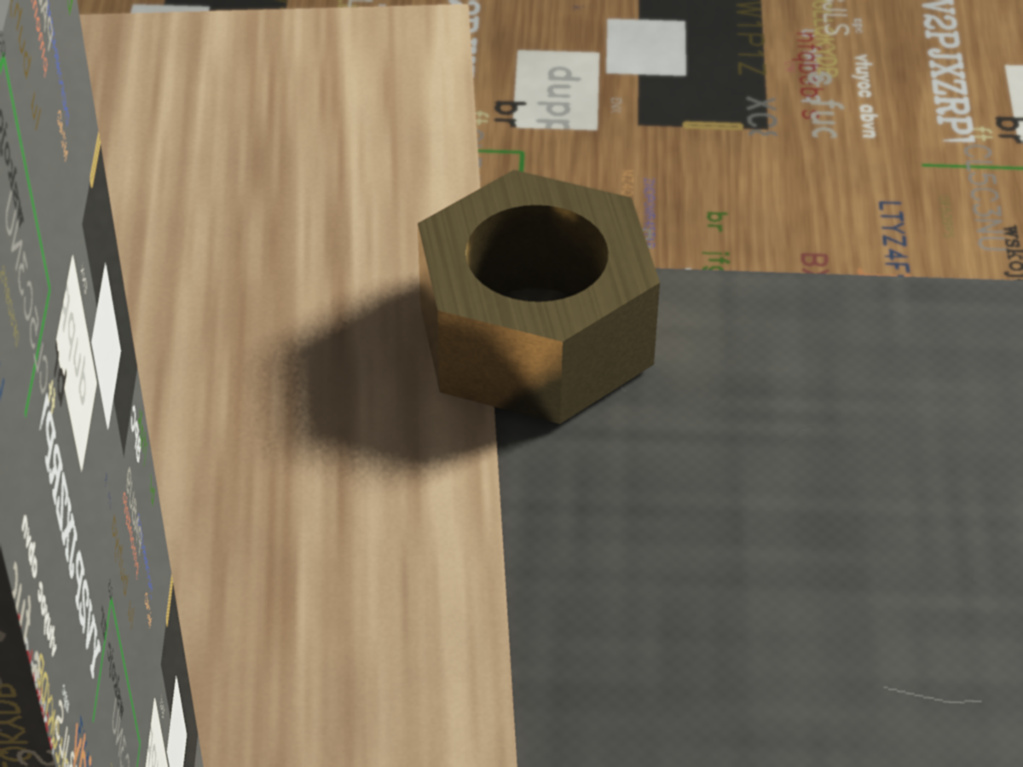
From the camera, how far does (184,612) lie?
1.177 ft

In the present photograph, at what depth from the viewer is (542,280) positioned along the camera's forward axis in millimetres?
410

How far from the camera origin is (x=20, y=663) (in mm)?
204

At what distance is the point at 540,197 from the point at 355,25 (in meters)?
0.088

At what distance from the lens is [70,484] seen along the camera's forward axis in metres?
0.224

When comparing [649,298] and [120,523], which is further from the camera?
[649,298]

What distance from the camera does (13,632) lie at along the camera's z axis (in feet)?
0.659

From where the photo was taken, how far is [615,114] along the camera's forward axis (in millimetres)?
1408

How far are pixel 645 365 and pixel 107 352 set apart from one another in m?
0.164

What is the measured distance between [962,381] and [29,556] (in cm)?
23.0

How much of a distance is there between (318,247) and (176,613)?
13.2 centimetres

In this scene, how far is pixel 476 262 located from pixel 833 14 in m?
1.126

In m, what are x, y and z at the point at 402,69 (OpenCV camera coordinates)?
(-0.022, -0.064, 0.456)

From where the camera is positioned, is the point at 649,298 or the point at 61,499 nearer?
the point at 61,499

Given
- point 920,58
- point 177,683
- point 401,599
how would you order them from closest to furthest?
point 177,683
point 401,599
point 920,58

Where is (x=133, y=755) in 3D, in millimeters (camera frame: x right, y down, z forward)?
(-44, 44, 263)

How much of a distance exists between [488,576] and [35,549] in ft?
0.536

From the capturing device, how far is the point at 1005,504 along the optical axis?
1.238ft

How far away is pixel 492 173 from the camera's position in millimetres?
1368

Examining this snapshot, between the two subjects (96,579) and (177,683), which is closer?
(96,579)

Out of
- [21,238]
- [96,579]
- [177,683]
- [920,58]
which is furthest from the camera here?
[920,58]

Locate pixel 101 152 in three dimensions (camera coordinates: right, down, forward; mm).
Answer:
(-44, -25, 242)

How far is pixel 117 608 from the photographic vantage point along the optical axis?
0.826ft
